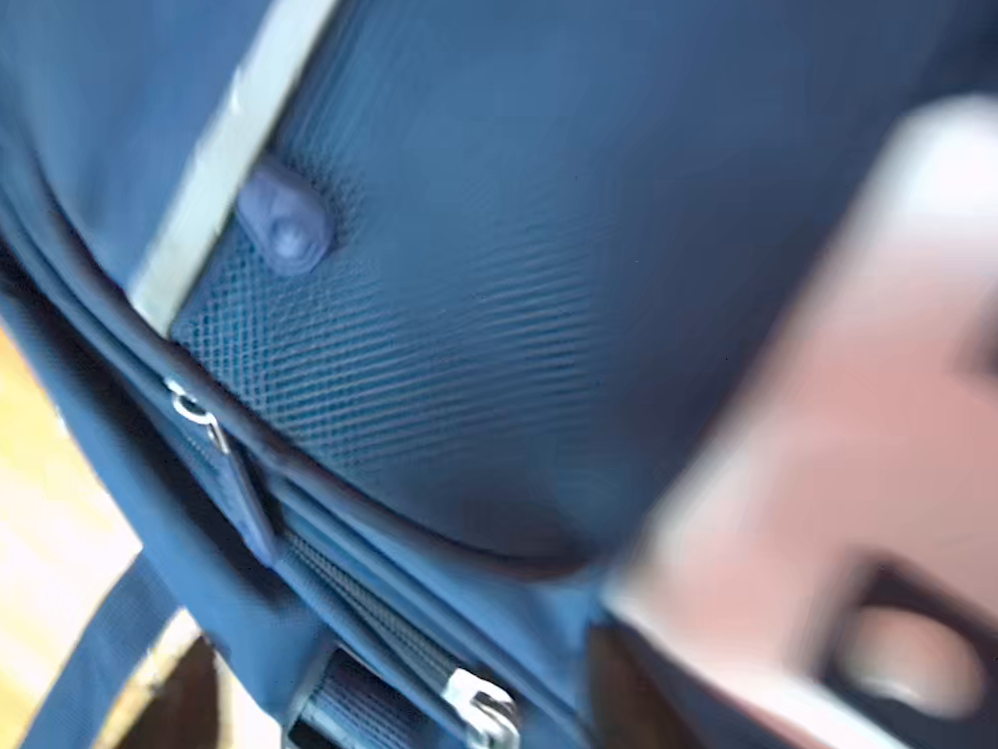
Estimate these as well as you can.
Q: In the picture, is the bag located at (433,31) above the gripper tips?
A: Yes.
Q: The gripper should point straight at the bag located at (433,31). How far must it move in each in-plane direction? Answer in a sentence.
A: To center the bag on the tool axis, the gripper moves 0.5 cm to the right and 7.3 cm up.
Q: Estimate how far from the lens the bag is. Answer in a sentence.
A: The distance between the lens and the bag is 10.0 cm.
